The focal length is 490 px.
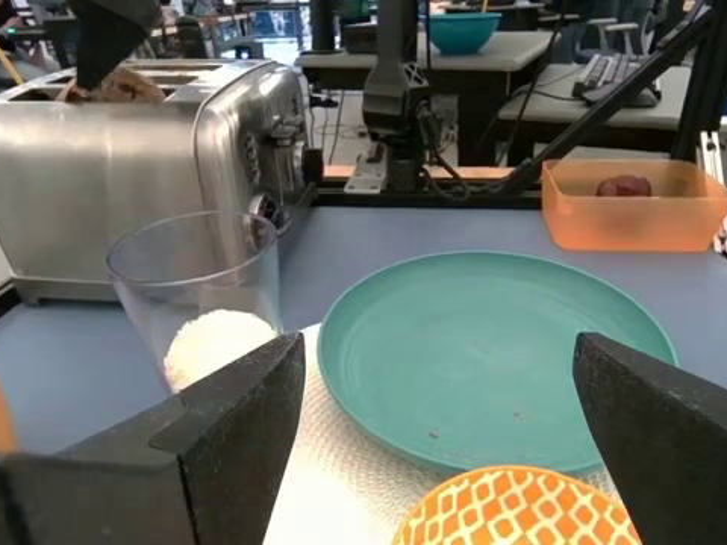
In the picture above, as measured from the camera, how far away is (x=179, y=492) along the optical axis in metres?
0.059

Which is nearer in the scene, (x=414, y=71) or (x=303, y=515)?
(x=303, y=515)

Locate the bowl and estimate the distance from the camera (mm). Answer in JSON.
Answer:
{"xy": [515, 507], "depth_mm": 223}

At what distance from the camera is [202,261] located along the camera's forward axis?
305mm

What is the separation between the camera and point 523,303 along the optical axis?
16.84 inches

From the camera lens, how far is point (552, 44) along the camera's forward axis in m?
1.059

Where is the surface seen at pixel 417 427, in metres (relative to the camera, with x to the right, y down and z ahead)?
(0.037, 0.105, 0.328)

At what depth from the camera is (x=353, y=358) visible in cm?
37.7

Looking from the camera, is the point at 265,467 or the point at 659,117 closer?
the point at 265,467

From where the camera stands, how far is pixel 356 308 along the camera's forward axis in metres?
0.409

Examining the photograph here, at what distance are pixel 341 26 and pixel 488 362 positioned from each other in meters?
0.909

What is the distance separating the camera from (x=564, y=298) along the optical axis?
418 millimetres

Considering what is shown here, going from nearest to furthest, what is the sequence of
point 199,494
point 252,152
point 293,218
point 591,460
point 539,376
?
point 199,494 < point 591,460 < point 539,376 < point 252,152 < point 293,218

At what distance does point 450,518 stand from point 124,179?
359mm

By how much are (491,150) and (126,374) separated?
0.738 metres

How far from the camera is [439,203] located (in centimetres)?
66.5

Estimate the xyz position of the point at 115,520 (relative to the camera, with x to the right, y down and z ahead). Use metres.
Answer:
(-0.024, 0.024, 0.048)

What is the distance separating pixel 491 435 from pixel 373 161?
53.7 cm
